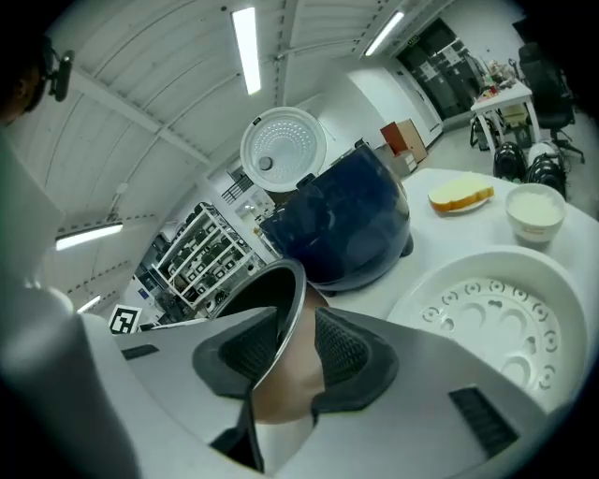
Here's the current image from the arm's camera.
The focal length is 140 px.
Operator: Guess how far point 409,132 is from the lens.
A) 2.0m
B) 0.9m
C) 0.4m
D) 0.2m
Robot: A)
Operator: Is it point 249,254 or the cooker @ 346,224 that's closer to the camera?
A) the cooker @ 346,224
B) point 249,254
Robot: A)
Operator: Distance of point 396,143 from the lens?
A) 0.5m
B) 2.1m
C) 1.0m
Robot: B)
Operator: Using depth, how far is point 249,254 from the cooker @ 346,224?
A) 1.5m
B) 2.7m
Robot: B)
